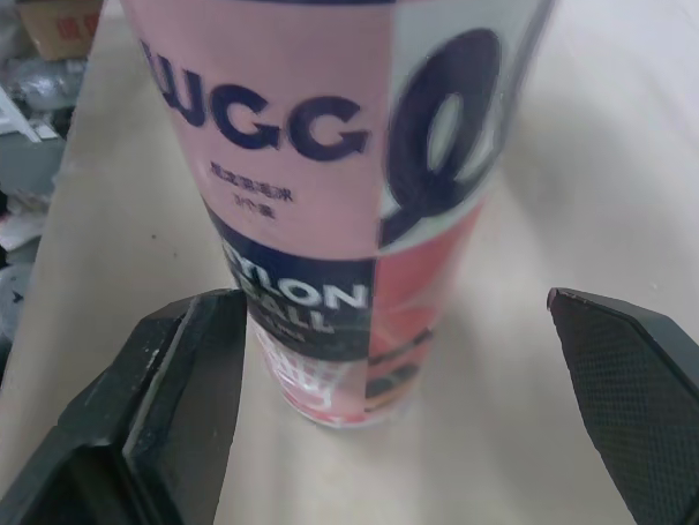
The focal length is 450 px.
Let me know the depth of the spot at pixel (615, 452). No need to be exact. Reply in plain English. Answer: Somewhere near 77 millimetres.
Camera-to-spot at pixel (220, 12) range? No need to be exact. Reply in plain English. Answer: 51 millimetres.
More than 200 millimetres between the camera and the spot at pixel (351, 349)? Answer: No.
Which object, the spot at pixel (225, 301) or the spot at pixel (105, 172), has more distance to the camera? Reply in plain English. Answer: The spot at pixel (105, 172) is more distant.
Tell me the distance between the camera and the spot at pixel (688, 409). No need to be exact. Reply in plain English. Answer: It's roughly 61 millimetres from the lens.
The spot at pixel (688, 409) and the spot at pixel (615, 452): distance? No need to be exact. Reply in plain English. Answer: Roughly 21 millimetres in a straight line.
